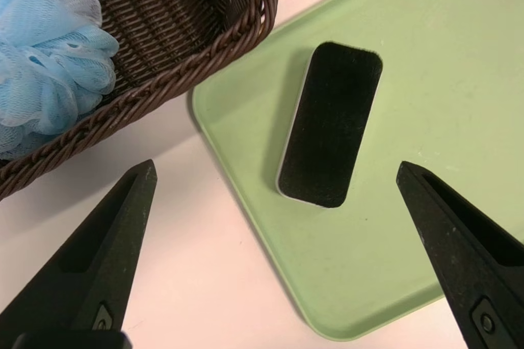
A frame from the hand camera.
the block longest dimension: 126mm
the block - width: 56mm
more distant of the light-blue bath pouf / the block: The block
